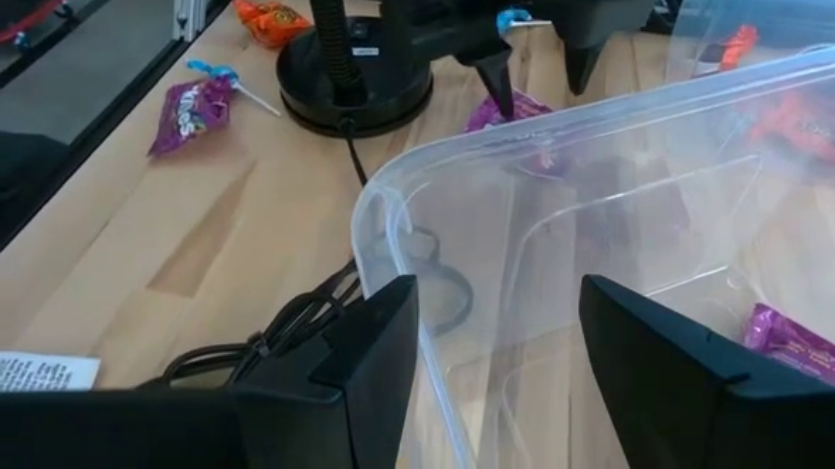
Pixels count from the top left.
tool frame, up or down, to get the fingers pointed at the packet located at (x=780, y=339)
Down.
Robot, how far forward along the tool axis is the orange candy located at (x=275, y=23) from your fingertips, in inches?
13.8 inches.
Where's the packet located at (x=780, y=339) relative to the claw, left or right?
Right.
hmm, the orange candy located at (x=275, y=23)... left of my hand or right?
Left.
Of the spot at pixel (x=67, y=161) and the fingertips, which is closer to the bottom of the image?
The fingertips.
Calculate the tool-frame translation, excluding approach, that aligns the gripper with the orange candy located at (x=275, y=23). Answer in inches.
Left by 7.1 inches, then up by 2.8 inches.
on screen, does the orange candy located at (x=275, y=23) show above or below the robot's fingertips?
Above.
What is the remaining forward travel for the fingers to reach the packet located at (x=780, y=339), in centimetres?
11.8 centimetres.
